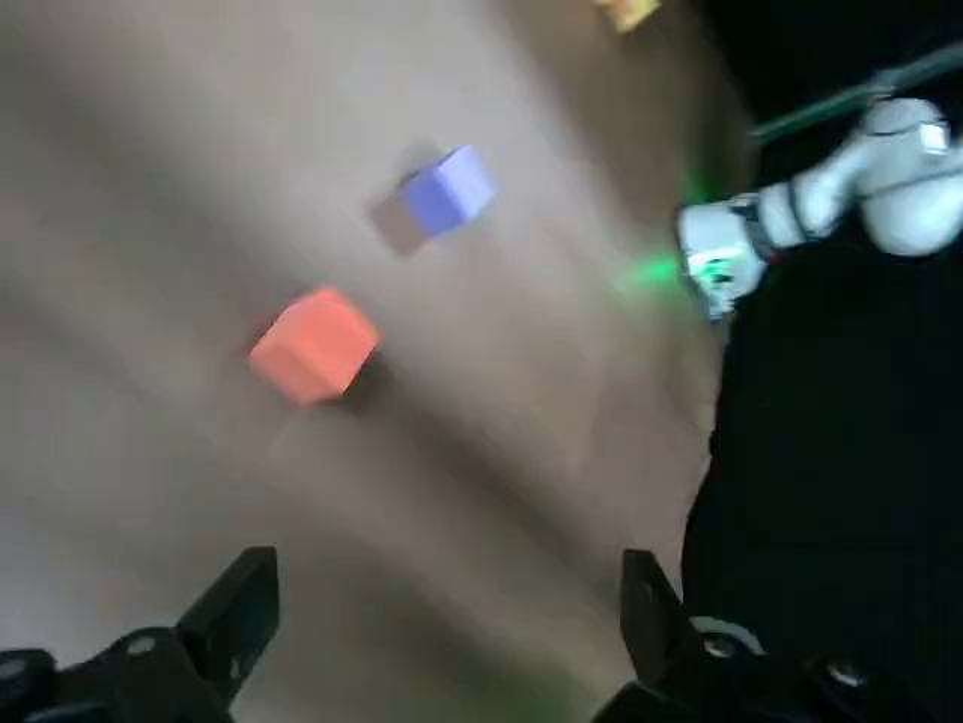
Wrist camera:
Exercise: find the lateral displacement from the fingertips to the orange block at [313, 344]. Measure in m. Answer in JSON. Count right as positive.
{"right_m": -0.125}
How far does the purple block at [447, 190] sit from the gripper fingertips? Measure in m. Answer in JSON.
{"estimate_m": 0.409}
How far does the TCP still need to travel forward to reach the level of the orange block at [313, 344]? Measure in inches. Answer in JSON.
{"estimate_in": 11.3}
